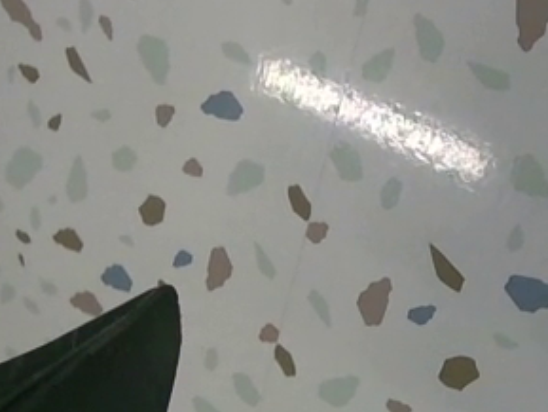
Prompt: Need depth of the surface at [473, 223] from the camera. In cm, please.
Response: ~24.1 cm

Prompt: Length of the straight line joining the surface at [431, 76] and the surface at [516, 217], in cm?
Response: ~5.3 cm

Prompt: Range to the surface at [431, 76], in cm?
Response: ~23.9 cm

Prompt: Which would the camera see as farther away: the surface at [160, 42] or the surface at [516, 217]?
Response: The surface at [160, 42]

